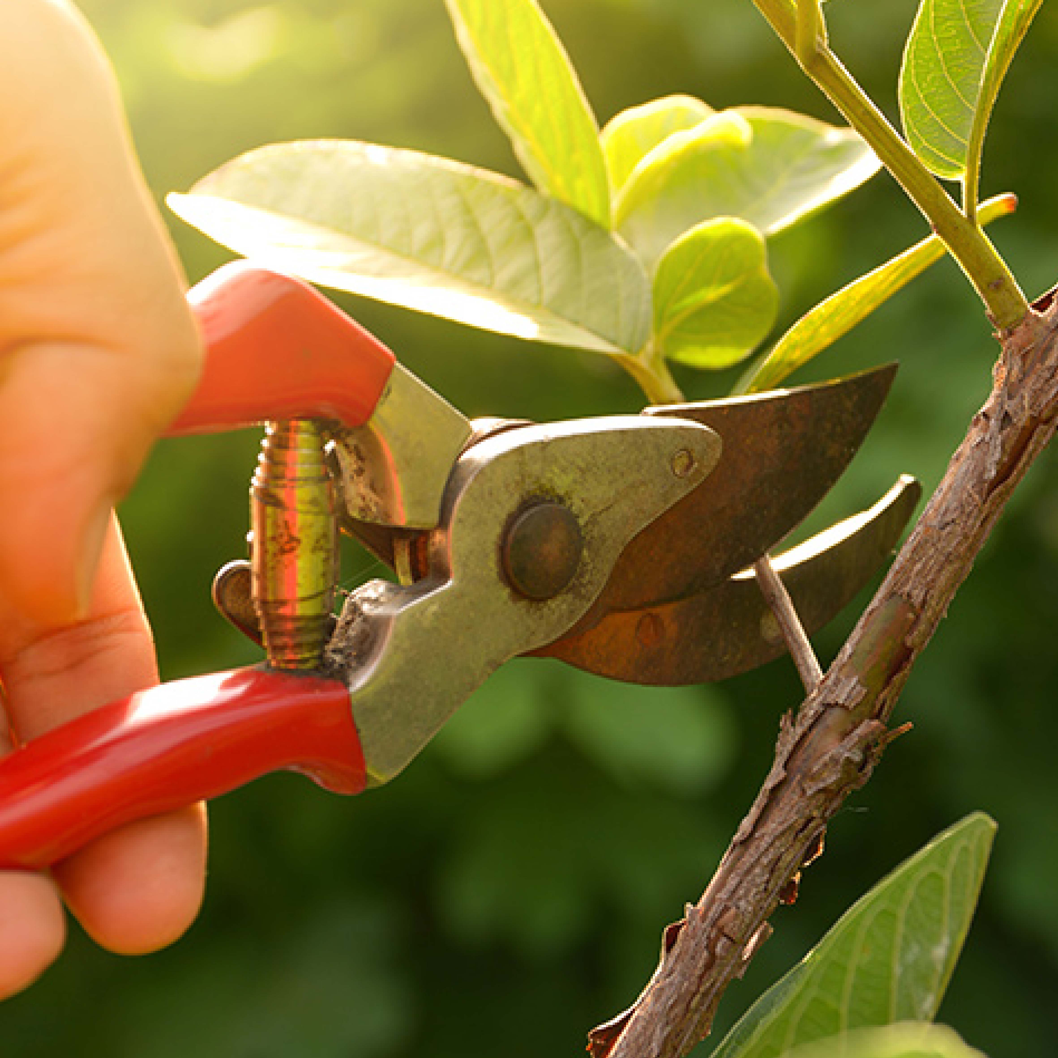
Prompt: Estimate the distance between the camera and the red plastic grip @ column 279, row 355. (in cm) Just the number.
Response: 28.5

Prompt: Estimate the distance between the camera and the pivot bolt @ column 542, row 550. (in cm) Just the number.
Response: 30.9

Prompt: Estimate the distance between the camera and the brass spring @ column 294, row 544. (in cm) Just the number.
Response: 29.5

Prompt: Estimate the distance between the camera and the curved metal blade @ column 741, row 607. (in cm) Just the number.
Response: 33.9

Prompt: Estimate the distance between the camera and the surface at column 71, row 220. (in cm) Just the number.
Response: 26.1

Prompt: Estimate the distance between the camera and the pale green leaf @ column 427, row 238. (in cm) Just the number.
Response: 31.0

